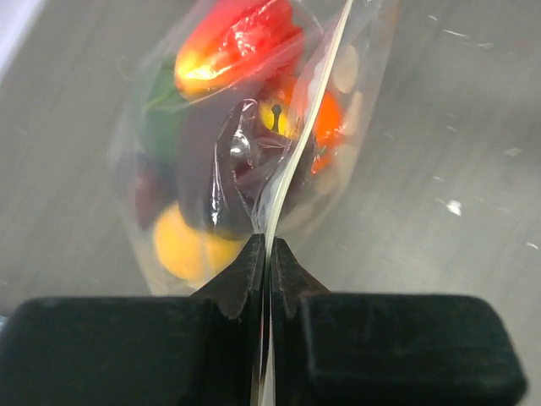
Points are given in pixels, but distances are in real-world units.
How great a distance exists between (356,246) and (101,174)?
10.85 inches

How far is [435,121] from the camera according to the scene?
285 millimetres

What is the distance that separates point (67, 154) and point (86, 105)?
5.9 cm

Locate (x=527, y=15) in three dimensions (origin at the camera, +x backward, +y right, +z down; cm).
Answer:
(-27.8, 21.6, -16.0)

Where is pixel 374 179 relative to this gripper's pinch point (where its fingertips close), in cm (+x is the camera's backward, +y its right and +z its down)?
(-14.2, 9.4, -3.9)

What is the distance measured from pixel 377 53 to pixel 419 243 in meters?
0.175

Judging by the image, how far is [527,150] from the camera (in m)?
0.268

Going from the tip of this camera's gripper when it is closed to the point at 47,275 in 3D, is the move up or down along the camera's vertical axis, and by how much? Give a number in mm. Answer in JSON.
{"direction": "down", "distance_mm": 60}

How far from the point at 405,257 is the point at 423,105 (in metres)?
0.134

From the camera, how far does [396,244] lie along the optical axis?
11.13 inches

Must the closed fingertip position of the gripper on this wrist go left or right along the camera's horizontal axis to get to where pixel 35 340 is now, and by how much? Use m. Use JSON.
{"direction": "left", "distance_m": 0.020}

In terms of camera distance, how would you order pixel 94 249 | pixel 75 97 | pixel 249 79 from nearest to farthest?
pixel 249 79, pixel 94 249, pixel 75 97

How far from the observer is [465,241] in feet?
0.889

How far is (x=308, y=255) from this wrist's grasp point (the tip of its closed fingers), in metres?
0.156

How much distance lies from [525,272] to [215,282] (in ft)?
0.909

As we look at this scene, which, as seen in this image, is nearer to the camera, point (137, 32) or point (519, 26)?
point (519, 26)

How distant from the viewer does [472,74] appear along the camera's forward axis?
0.282 metres

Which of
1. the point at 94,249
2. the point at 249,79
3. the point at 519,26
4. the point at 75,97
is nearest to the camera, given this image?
the point at 249,79

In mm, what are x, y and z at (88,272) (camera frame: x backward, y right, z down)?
(-348, -193, 72)

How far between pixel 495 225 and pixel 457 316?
11.27 inches

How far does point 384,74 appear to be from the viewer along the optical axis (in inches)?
11.78

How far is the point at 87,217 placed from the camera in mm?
355

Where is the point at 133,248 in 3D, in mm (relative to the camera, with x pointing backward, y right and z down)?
(-338, -140, 45)

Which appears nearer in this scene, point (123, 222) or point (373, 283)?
point (373, 283)

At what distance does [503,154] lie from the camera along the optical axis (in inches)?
10.67

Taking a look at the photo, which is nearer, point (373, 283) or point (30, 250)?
point (373, 283)

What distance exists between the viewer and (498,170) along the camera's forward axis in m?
0.271
